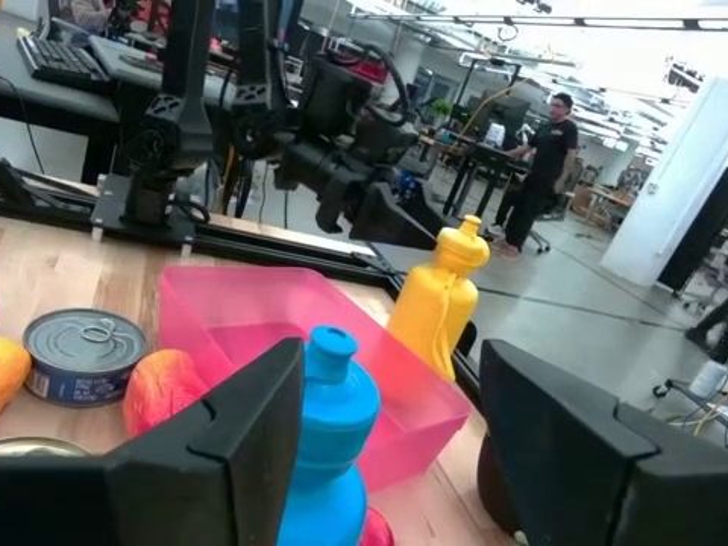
How long is a straight line from the fingertips to the blue bottle @ (x=322, y=433)? Tell me briefly.
=> Around 5.9 centimetres, I'd say.
